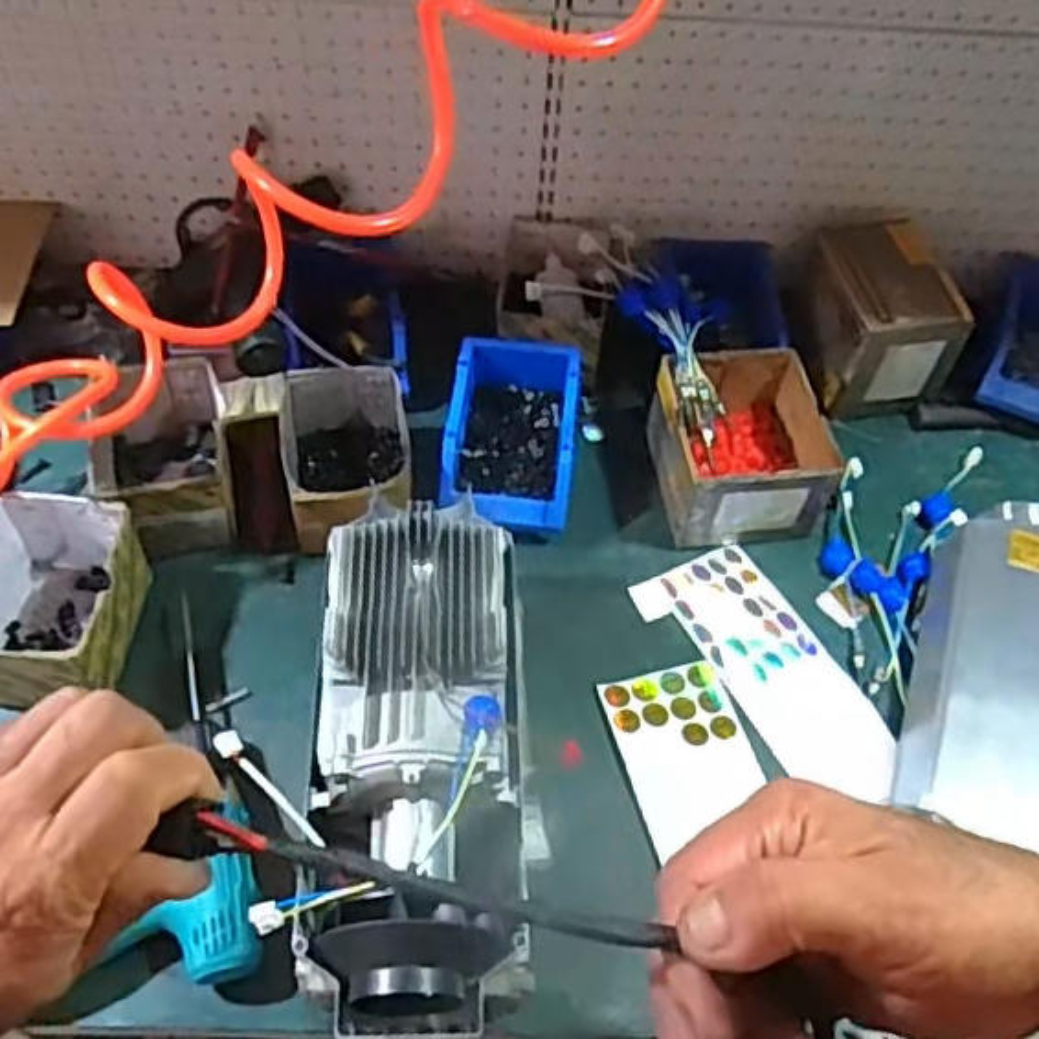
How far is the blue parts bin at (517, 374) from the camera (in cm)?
94.0
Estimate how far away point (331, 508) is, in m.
0.88
